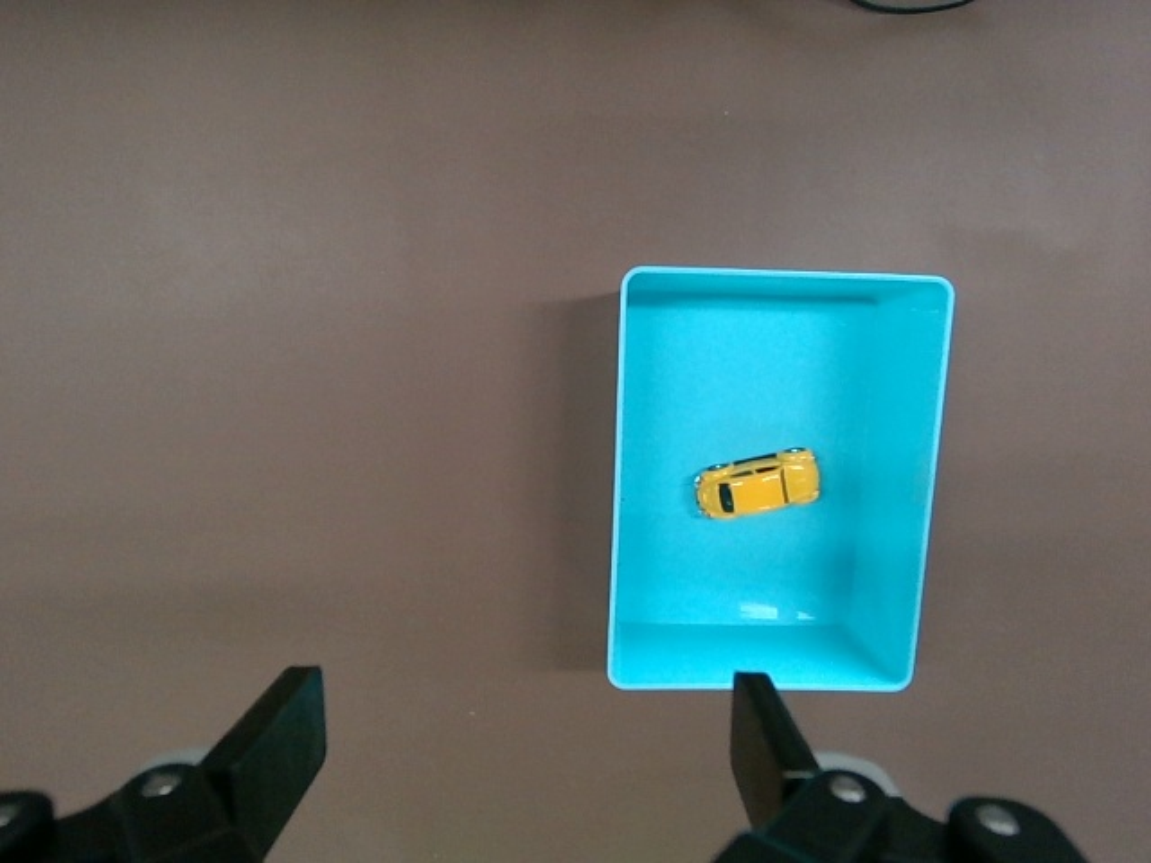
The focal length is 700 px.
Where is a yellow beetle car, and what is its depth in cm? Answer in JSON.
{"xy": [774, 480], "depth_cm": 57.5}
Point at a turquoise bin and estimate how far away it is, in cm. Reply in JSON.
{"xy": [745, 364], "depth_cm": 60.3}
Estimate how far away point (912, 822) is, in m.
0.104
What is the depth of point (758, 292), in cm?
57.5
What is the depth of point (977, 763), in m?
0.666
